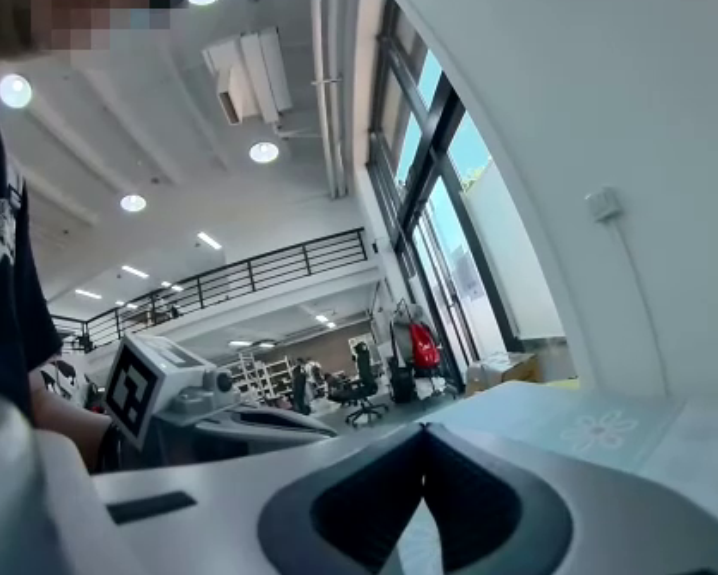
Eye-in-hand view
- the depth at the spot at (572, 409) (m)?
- Roughly 0.456 m.
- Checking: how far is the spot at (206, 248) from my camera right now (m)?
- Roughly 5.219 m.
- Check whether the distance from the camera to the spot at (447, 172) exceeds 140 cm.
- Yes.
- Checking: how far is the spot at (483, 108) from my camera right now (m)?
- Roughly 0.972 m.
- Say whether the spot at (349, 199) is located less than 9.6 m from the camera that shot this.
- Yes.
